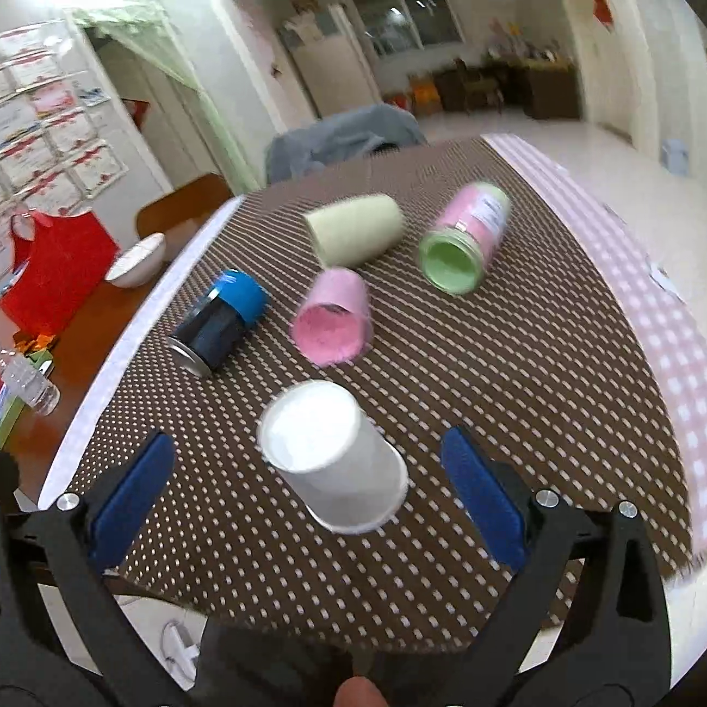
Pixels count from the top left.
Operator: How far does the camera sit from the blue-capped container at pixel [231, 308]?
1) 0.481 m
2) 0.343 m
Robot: 2
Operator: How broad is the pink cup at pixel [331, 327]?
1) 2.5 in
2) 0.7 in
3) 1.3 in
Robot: 1
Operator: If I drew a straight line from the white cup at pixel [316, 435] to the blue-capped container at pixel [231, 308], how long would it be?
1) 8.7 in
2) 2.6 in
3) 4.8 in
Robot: 1
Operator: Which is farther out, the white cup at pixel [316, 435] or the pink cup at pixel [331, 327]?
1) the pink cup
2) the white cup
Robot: 1
